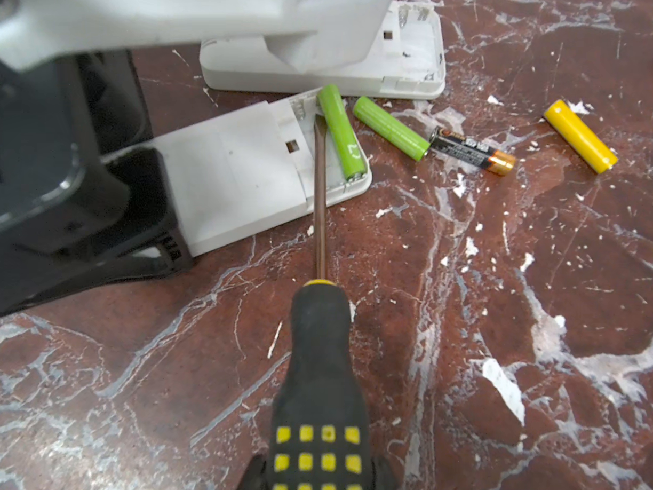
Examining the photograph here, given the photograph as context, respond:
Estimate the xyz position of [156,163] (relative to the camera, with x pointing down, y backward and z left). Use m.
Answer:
(-0.019, -0.090, 0.042)

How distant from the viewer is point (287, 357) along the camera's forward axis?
0.153 meters

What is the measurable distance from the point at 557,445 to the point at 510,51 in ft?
0.665

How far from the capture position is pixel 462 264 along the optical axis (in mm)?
177

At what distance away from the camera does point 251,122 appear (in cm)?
17.0

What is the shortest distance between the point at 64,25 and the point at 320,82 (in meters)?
0.146

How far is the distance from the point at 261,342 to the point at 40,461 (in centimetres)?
9.3

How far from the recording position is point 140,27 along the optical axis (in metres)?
0.068

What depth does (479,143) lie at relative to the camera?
189 millimetres

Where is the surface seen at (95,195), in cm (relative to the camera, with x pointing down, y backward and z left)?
(-0.8, -6.3, 4.1)

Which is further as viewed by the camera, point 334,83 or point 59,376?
point 334,83

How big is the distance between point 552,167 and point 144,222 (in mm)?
205

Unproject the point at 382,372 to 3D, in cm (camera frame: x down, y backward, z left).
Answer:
(5.3, -15.5, -2.4)

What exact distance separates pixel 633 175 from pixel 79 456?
0.295 m

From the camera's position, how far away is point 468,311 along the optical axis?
0.169m

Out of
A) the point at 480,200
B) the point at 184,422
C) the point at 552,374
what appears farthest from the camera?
the point at 480,200

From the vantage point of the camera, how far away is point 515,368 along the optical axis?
0.162m

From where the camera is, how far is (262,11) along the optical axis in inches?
3.19

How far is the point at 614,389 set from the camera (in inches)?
6.43

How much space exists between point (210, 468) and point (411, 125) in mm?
182

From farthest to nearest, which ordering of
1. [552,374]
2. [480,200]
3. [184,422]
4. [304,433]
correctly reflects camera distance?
[480,200]
[552,374]
[184,422]
[304,433]

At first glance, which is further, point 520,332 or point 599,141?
point 599,141

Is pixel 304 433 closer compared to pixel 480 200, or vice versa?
pixel 304 433
